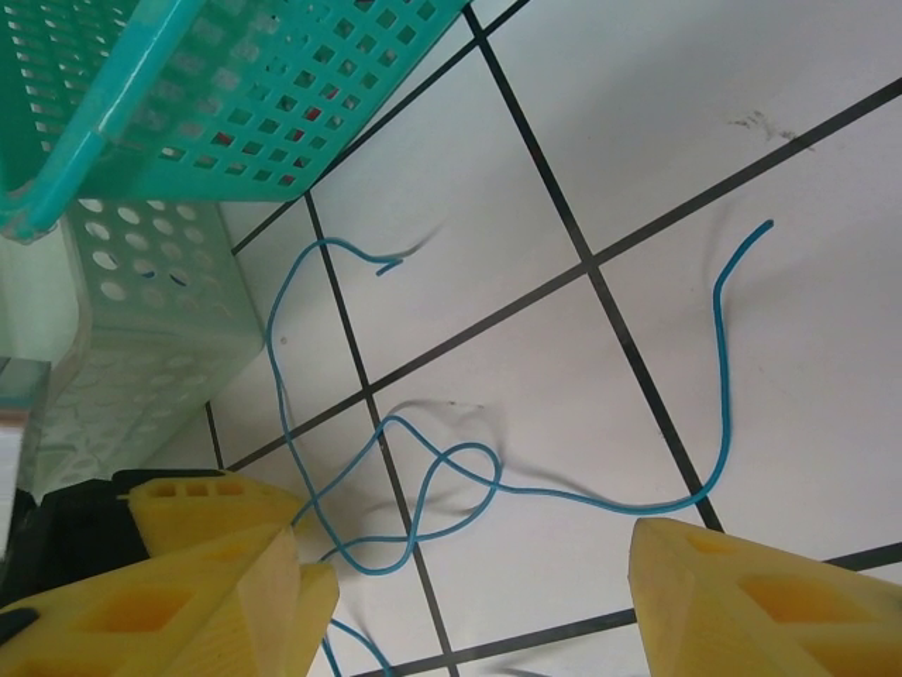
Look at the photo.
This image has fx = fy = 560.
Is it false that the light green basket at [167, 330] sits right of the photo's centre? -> yes
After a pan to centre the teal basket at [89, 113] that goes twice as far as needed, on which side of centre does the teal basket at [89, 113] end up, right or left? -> right
